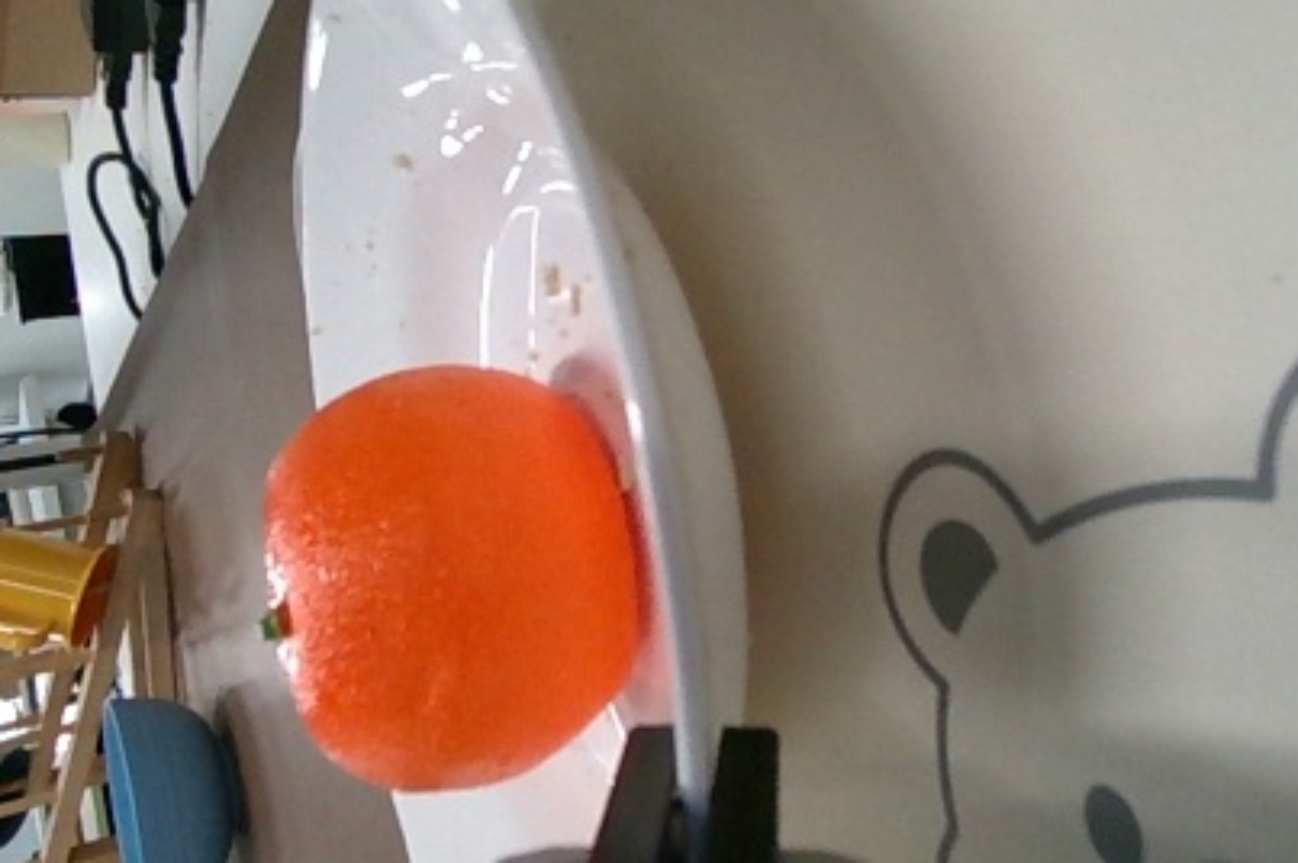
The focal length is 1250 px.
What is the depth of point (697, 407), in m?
0.171
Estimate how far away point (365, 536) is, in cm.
18.9
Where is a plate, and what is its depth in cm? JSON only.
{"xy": [468, 233], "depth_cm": 26.7}
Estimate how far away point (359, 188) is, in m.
0.279
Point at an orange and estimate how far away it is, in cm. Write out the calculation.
Position in the image: (446, 523)
Edge pixels: (436, 367), (470, 784)
Span in the image = sqrt((470 - 436)**2 + (784 - 367)**2) = 418 px
True span ~ 6.7 cm
Depth = focal length * true span / span in the image = 1250 * 6.7 / 418 = 20.0 cm
